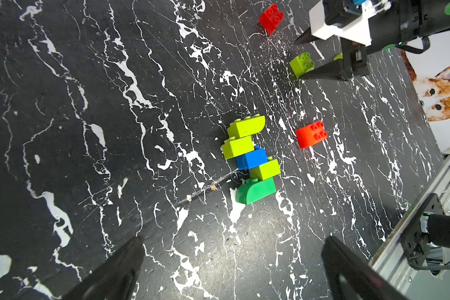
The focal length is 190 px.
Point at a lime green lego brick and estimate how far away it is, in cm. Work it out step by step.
Location: (249, 126)
Endpoints: (227, 131), (265, 122)
Span in the image = √((265 - 227)² + (131 - 122)²) = 39 px
Real span ≈ 5.2 cm
Distance from the camera = focal length × real span / span in the image = 190 × 5.2 / 39 = 25.3 cm
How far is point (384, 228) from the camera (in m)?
0.373
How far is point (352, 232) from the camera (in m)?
0.334
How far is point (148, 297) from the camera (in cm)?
19.5
